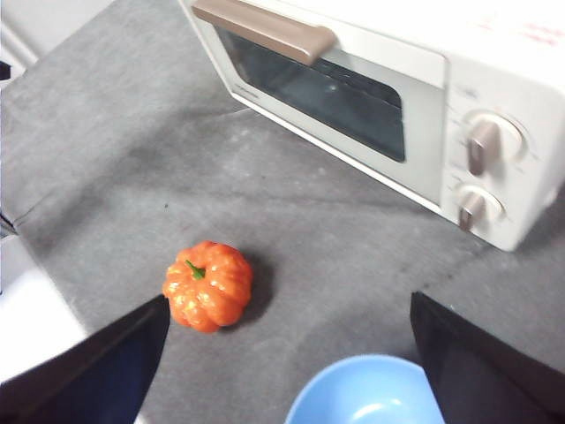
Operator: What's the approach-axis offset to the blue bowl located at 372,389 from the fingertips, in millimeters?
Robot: approximately 130 millimeters
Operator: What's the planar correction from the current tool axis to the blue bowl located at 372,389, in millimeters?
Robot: right by 62 millimeters; down by 164 millimeters
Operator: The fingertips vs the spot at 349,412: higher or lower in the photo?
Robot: higher
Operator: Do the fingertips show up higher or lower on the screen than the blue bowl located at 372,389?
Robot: higher
